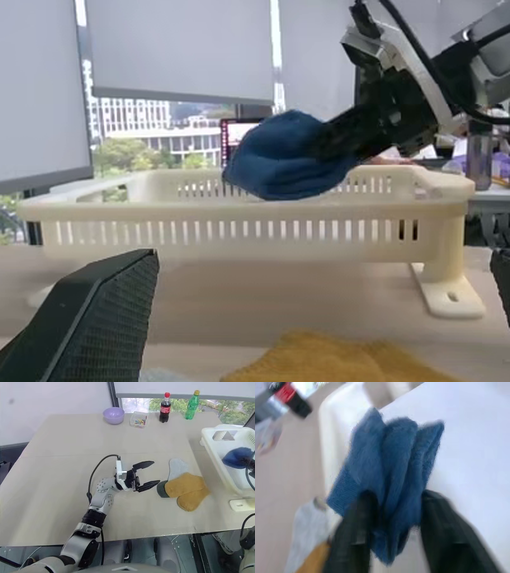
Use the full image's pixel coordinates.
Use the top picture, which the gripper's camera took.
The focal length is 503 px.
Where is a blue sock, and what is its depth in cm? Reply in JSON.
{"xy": [285, 155], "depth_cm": 35.6}
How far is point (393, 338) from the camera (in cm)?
35.1
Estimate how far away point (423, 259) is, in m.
0.397
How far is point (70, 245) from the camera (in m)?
0.405
